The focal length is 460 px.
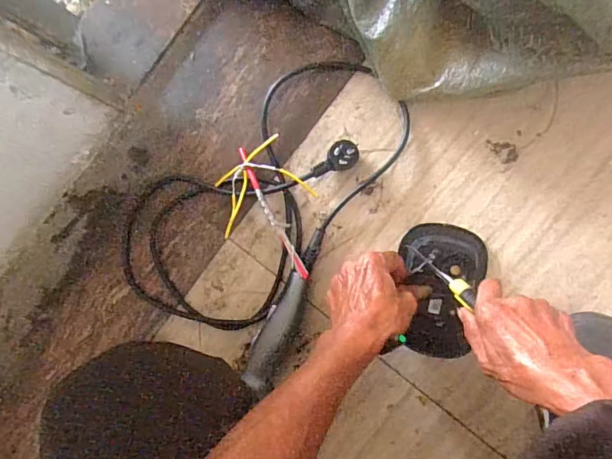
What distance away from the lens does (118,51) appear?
22.31 inches

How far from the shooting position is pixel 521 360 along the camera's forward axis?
367 millimetres

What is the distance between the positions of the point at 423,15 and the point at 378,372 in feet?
1.249

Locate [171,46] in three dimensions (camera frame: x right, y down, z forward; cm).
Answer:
(-16.3, -22.1, 56.3)

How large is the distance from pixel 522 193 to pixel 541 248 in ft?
0.207

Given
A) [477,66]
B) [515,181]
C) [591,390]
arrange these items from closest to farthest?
[591,390] → [477,66] → [515,181]

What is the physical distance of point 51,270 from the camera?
0.590 m

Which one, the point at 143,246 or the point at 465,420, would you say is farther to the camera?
the point at 143,246

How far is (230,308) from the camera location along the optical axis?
1.813 ft

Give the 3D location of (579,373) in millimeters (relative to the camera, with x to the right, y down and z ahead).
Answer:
(200, 106, 340)

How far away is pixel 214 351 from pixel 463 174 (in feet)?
1.168

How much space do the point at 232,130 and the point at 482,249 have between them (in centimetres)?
31.9

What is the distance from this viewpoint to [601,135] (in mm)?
499

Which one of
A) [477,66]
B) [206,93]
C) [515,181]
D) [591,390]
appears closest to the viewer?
[591,390]

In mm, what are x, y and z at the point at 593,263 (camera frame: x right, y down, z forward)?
(308, 36, 496)

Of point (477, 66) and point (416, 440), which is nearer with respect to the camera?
point (477, 66)

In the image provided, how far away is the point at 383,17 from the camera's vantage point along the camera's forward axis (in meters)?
0.462

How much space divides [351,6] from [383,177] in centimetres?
18.2

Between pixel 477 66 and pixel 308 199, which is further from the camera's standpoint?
pixel 308 199

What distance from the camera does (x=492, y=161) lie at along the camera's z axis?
0.515 metres

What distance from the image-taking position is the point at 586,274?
0.498 metres

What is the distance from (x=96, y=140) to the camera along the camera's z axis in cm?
55.6

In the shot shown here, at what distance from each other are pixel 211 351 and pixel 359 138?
1.009 feet
